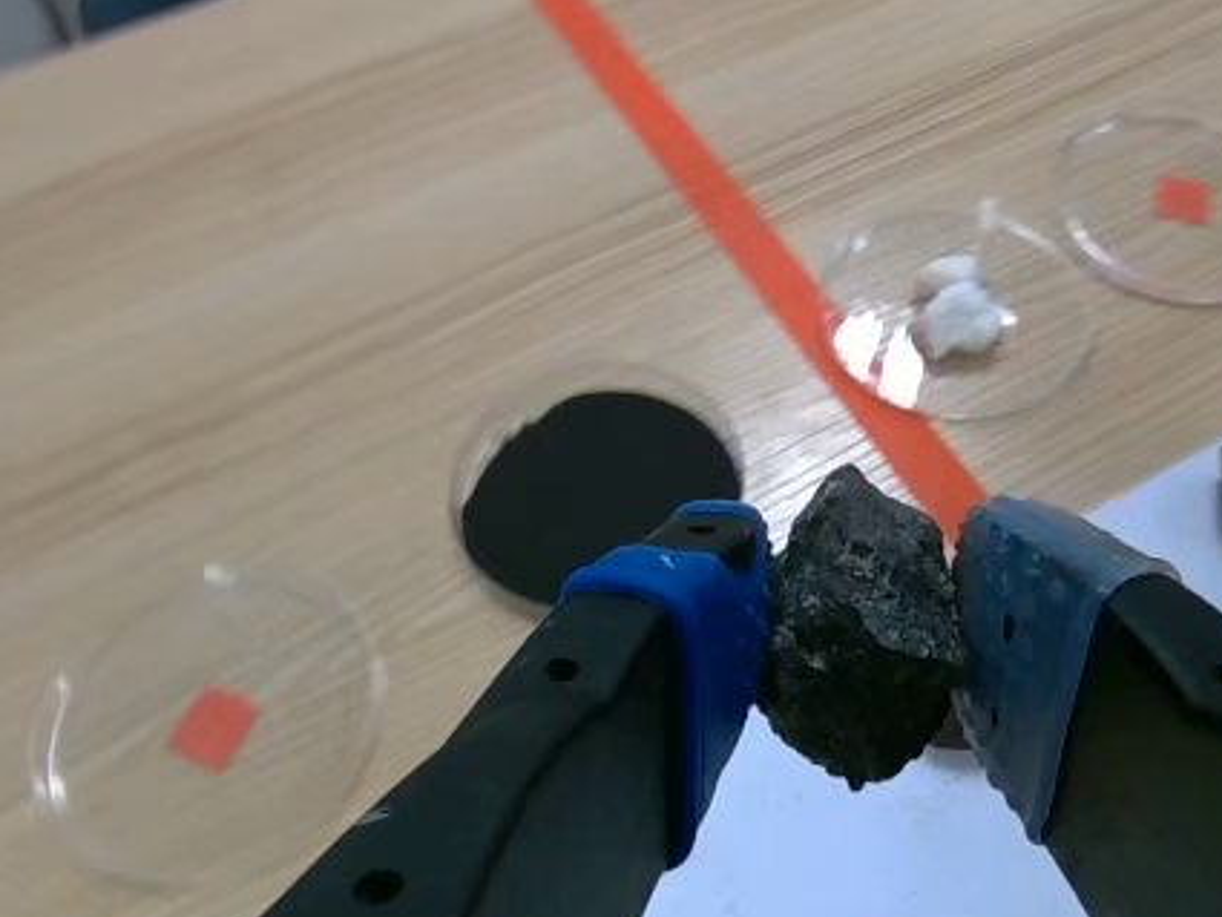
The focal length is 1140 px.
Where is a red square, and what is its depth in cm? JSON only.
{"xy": [211, 722], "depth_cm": 31.0}
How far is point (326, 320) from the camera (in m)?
0.379
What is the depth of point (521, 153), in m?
0.418
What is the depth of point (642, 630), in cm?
11.0
